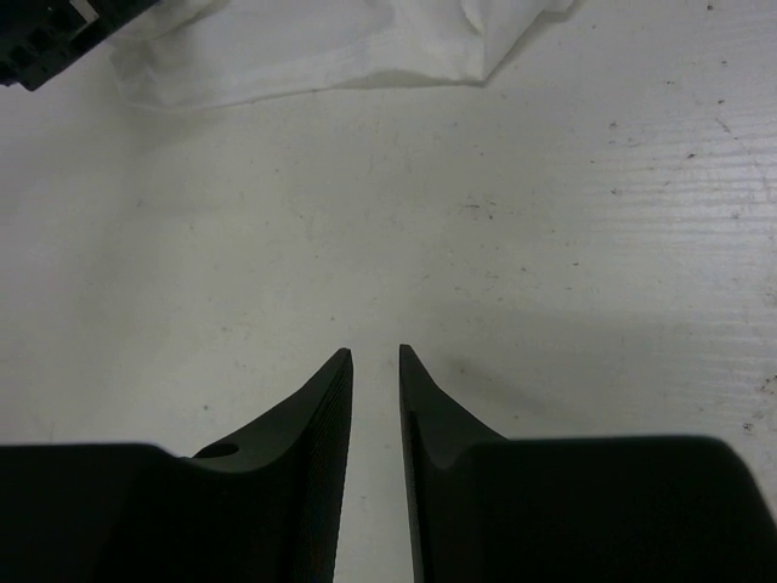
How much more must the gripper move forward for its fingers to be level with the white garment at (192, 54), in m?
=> The white garment at (192, 54) is 0.203 metres ahead.
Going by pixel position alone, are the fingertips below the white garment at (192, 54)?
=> Yes.
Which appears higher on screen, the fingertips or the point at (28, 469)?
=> In the 2D image, the fingertips appear higher than the point at (28, 469).
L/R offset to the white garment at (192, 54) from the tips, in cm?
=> From here, 10.9 centimetres to the left.
